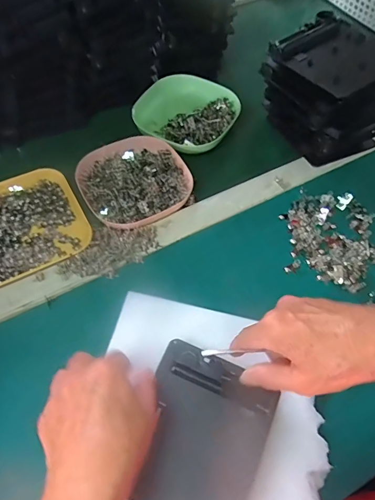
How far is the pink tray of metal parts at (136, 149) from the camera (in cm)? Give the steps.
Endpoints: (86, 204), (184, 162)
Real size ≈ 14.0 cm
Size in pixels = √((184 − 86)² + (204 − 162)²) = 107 px
Focal length ≈ 380 px
Depth = focal length × real size / size in pixels = 380 × 14.0 / 107 = 49.7 cm
